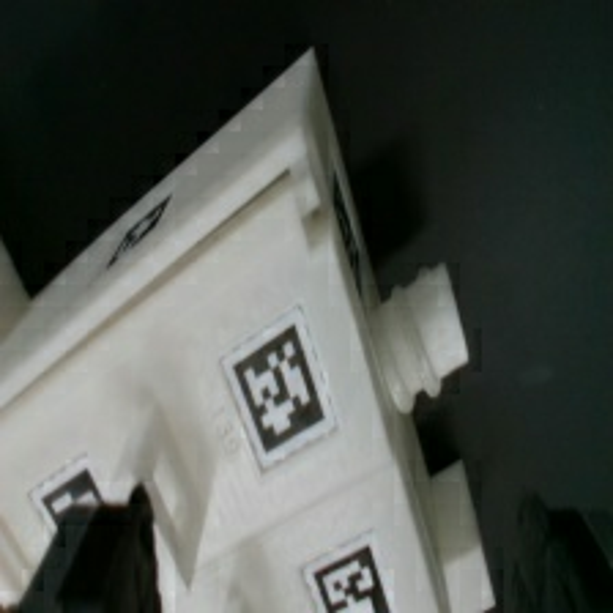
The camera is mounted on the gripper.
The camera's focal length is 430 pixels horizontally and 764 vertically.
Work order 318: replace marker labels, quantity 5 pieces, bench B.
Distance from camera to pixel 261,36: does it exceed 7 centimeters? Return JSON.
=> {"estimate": true}
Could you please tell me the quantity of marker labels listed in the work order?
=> 5 pieces
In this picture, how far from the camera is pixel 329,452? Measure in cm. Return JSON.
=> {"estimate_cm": 12.6}
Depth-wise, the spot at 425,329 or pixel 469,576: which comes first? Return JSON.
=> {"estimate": "spot at 425,329"}
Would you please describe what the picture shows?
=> A white plastic object with black-and-white square tags and a ribbed round knob sits against a dark surface, with dark gripper fingers at the lower edges.
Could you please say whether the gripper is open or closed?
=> It's open.
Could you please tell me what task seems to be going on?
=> The gripper seems to be approaching or handling a white object covered in square tags.
